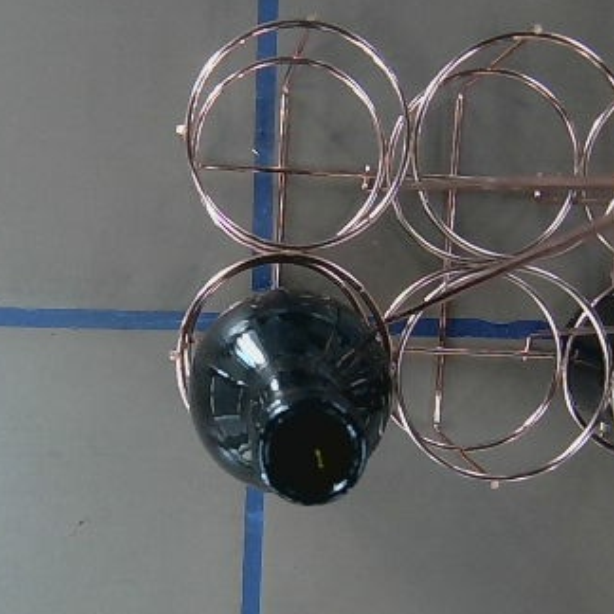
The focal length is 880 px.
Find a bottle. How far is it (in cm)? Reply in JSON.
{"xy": [321, 427], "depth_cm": 20.4}
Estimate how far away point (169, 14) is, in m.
0.436
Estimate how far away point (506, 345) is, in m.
0.457
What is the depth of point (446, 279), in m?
0.444
